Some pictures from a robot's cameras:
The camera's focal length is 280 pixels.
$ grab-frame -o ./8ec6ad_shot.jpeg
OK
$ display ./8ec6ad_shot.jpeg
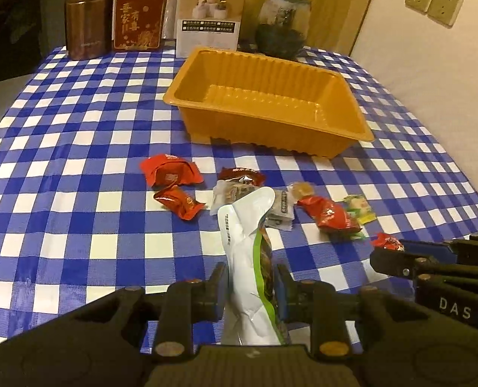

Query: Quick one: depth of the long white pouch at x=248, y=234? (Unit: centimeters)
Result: 15.7 centimetres.
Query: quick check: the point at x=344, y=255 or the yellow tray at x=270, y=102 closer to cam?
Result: The point at x=344, y=255.
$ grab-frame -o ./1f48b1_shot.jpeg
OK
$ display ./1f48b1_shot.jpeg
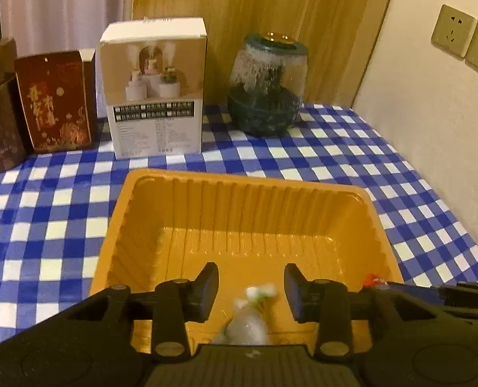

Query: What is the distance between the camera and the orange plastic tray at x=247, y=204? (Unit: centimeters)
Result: 30.9 centimetres.
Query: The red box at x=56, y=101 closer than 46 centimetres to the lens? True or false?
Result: True.
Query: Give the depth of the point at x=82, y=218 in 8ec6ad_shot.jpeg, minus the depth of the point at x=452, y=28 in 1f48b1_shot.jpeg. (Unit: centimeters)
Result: -6.7 centimetres.
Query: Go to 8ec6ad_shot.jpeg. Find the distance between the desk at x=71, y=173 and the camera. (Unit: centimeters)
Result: 29.9 centimetres.
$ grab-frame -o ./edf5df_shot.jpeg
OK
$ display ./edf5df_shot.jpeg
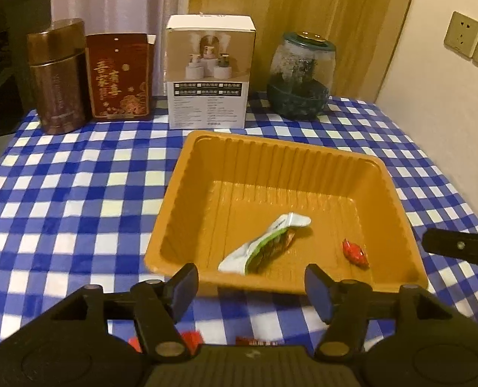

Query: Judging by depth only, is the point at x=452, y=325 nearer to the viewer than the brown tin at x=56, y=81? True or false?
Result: True.
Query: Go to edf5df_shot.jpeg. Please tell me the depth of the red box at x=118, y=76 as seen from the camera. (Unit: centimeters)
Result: 41.7 centimetres.
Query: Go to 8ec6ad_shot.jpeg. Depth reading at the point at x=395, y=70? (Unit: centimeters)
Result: 61.2 centimetres.
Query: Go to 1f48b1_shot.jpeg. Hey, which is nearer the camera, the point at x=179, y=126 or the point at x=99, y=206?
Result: The point at x=99, y=206.
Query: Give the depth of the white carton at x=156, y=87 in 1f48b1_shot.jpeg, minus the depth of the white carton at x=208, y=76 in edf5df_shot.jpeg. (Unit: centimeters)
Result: -8.6 centimetres.
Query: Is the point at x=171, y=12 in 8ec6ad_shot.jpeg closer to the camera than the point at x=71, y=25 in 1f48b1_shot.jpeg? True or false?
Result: True.
